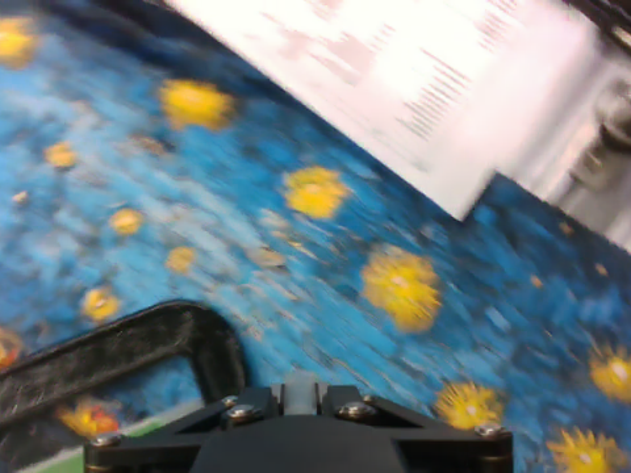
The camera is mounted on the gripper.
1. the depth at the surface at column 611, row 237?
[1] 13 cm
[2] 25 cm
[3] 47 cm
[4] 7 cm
[3] 47 cm
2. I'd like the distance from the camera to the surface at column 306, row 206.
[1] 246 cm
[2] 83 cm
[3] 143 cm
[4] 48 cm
[4] 48 cm
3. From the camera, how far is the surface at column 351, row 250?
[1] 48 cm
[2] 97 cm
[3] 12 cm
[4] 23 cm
[1] 48 cm
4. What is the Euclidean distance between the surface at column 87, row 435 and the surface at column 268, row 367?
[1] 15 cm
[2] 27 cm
[1] 15 cm
